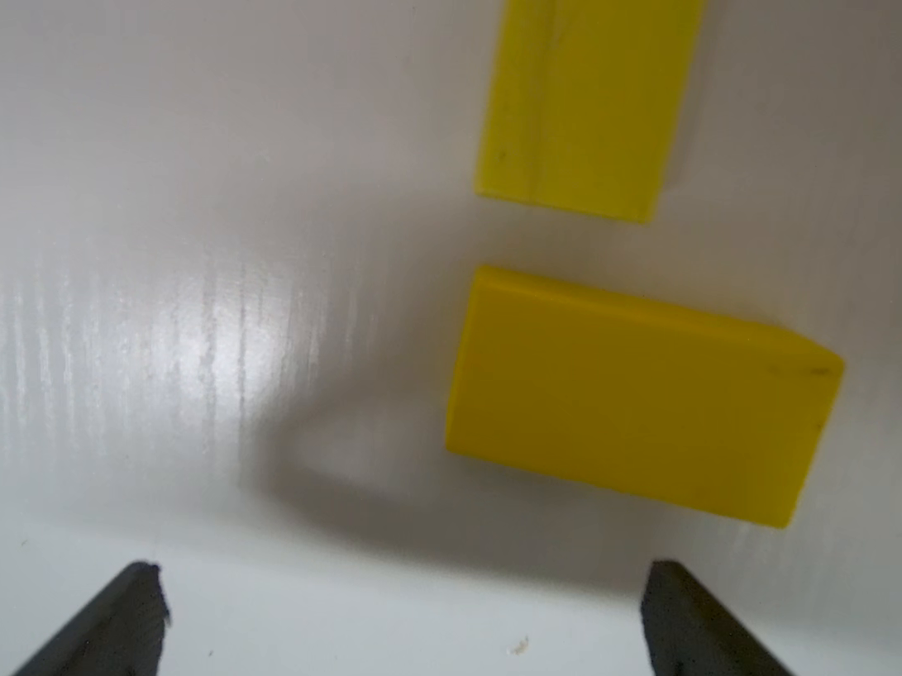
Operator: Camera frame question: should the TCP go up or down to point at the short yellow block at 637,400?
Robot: up
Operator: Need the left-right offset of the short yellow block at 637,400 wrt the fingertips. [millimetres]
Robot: right by 42
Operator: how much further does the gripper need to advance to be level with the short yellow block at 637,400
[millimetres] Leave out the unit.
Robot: 16
